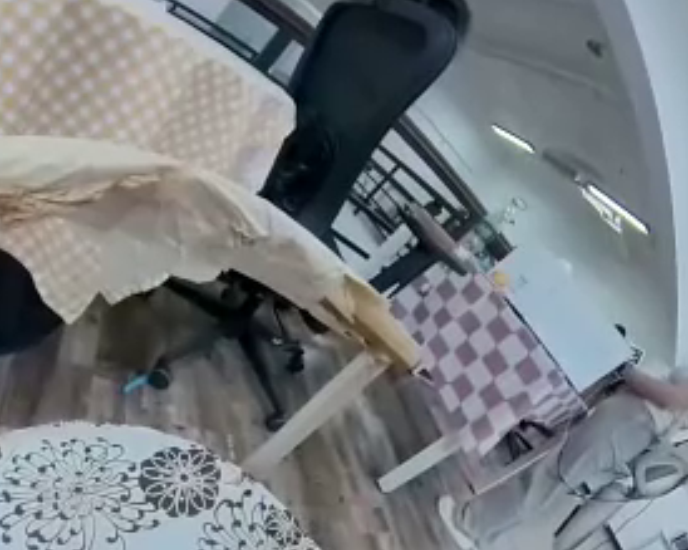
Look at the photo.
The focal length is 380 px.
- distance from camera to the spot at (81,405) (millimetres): 739
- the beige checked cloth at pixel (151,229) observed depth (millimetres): 238
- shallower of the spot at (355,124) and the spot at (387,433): spot at (355,124)
